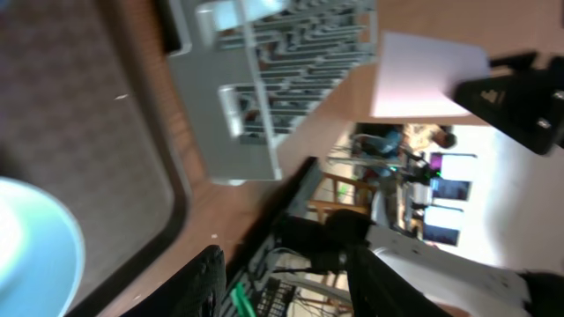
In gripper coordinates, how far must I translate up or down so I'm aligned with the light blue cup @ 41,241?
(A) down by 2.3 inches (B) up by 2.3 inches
(A) down by 2.3 inches
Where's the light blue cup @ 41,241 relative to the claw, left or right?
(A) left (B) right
(A) left
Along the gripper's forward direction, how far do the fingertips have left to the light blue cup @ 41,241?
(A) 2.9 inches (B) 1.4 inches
(A) 2.9 inches
